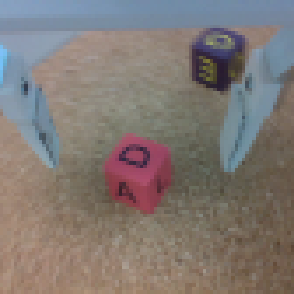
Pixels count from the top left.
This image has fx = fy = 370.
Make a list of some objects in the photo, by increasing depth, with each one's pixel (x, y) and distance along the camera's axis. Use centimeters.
- red letter cube: [138, 173], 23.2 cm
- purple letter cube: [218, 57], 30.2 cm

